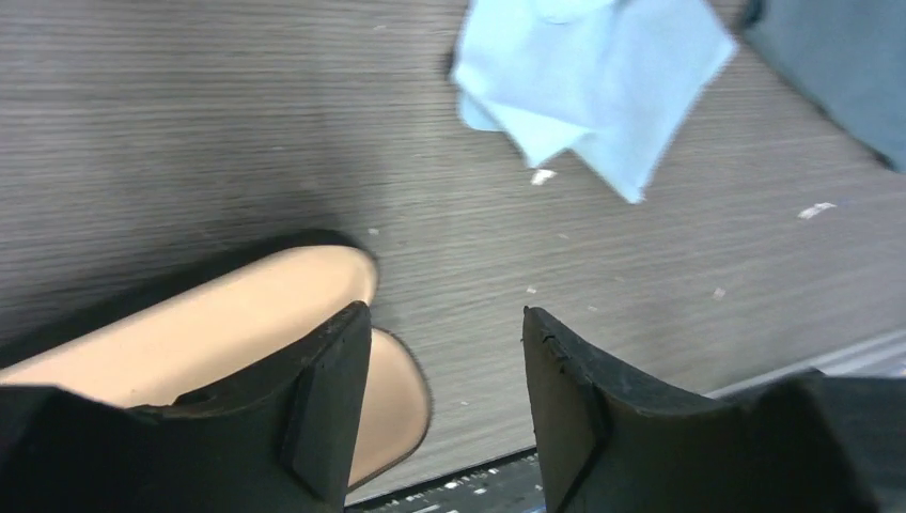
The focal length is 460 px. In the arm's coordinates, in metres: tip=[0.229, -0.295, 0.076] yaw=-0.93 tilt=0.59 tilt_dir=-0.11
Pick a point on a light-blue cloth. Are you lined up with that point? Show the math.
Light-blue cloth: at (583, 74)
Going straight down, the gripper lands at: (387, 242)
Error right in the image ≈ 0.083 m
Error up in the image ≈ 0.068 m
Image right, in the arm's axes = (cos(yaw), sin(yaw)) = (cos(-0.93), sin(-0.93)) = (0.598, -0.802)
Image up, in the arm's axes = (-sin(yaw), cos(yaw)) = (0.802, 0.598)
Move = error right · image right + error up · image up = 0.083 · (0.598, -0.802) + 0.068 · (0.802, 0.598) = (0.104, -0.026) m
Goal = tip + move = (0.229, -0.295) + (0.104, -0.026) = (0.333, -0.321) m
Distance to move = √(0.104² + (-0.026)²) = 0.107 m
Lined up (within 0.02 m)? 0.107 ≥ 0.02, so no
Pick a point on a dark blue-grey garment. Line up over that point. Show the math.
Dark blue-grey garment: at (831, 42)
Going straight down, the gripper lands at: (387, 242)
Error right in the image ≈ 0.242 m
Error up in the image ≈ 0.079 m
Image right, in the arm's axes = (cos(yaw), sin(yaw)) = (cos(-0.93), sin(-0.93)) = (0.598, -0.802)
Image up, in the arm's axes = (-sin(yaw), cos(yaw)) = (0.802, 0.598)
Move = error right · image right + error up · image up = 0.242 · (0.598, -0.802) + 0.079 · (0.802, 0.598) = (0.208, -0.147) m
Goal = tip + move = (0.229, -0.295) + (0.208, -0.147) = (0.437, -0.442) m
Distance to move = √(0.208² + (-0.147)²) = 0.255 m
Lined up before the move (within 0.02 m)? 0.255 ≥ 0.02, so no
